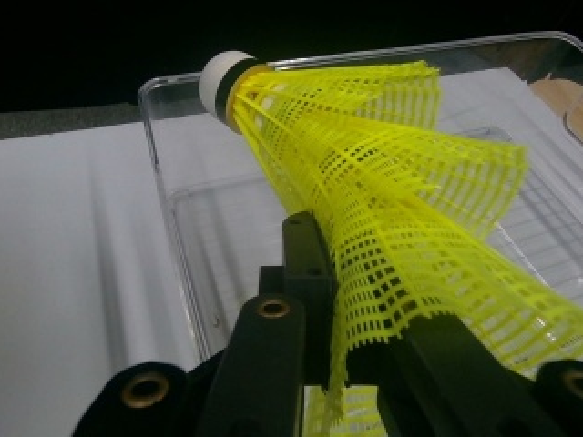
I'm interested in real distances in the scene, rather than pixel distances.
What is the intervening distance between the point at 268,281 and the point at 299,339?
2.2 centimetres

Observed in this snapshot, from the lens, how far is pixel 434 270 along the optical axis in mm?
79

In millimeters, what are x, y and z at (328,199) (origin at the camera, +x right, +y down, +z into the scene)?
(9, -5, 100)

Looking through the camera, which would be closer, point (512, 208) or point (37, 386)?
point (37, 386)

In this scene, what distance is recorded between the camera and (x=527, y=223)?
0.255 meters

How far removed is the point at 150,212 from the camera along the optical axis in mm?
222

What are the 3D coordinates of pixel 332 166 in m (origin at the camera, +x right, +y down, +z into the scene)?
(0.011, -0.014, 0.107)

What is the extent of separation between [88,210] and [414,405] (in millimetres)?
205

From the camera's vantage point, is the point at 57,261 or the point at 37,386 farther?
the point at 57,261

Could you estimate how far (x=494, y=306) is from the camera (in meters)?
0.077

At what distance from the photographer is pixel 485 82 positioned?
1.115ft

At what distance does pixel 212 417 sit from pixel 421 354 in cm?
3.2

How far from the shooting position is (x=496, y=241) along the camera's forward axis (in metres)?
0.243

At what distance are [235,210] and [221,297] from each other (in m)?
0.055

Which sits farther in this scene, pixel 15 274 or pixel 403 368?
pixel 15 274

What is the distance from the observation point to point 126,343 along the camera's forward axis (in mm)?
180

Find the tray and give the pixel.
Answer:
(177,226)

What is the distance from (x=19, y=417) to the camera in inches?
6.22
